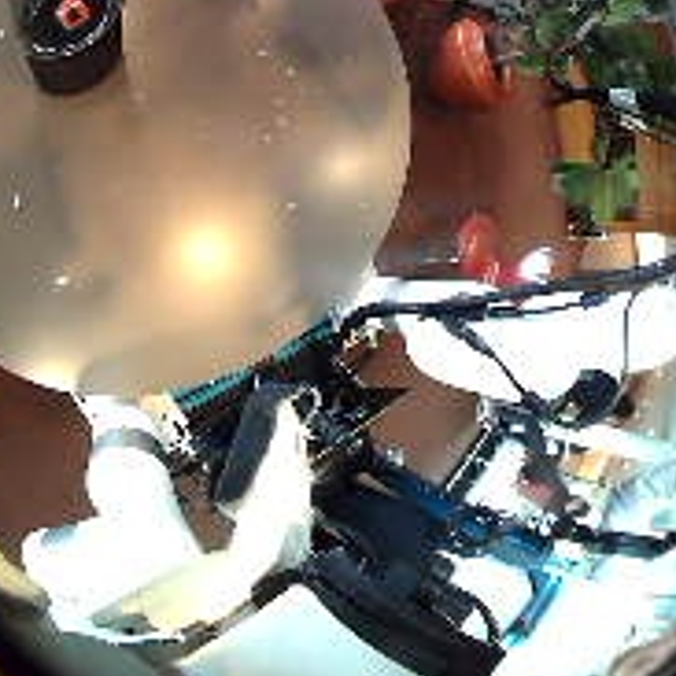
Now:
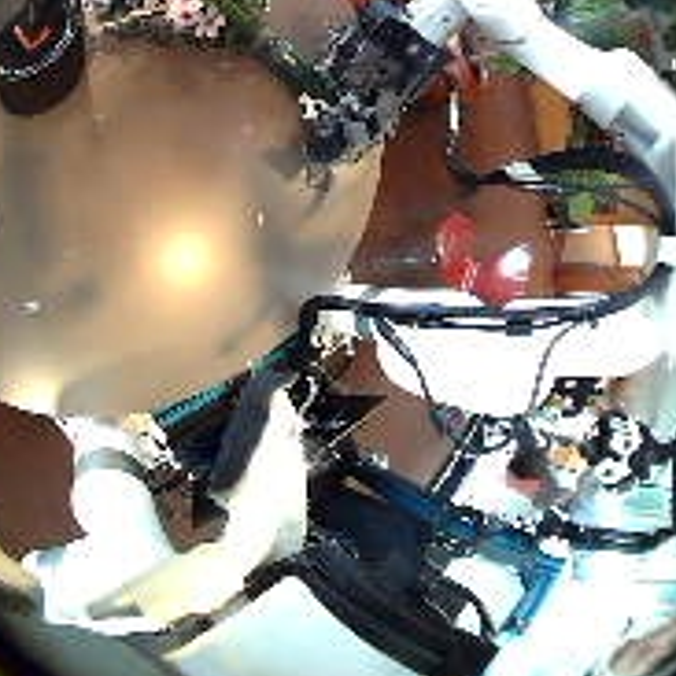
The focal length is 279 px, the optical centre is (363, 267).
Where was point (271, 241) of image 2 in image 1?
[301, 227]
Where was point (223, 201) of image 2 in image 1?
[256, 184]
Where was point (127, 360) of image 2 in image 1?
[153, 338]
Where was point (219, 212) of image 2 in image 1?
[252, 194]
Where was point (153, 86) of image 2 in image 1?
[190, 71]
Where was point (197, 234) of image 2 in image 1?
[229, 214]
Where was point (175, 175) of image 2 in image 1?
[210, 157]
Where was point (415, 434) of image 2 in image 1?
[428, 435]
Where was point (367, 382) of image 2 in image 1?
[389, 374]
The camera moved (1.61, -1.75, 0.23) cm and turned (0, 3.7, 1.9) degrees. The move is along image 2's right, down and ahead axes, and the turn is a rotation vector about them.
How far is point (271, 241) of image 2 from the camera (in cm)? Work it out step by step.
Same point in image 1: (301, 227)
Lens distortion: small
Without the rotation = (301, 227) rotated by (0, -3.7, -1.9) degrees = (280, 229)
Disparity in y = 229 - 241 = -12 px
Pixels from centre = 229 - 267 = -38 px
Depth = (focal length * move down - pixels from centre * move ahead) / disparity = (279 * (-1.75) - (-38) * 0.23) / (-12) = (-488.25 - (-8.74)) / (-12) = -479.51 / (-12) = 40.0 cm
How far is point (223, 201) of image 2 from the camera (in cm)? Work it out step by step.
Same point in image 1: (256, 184)
Lens distortion: too large to triangulate
Estimated depth ~ 34.4 cm
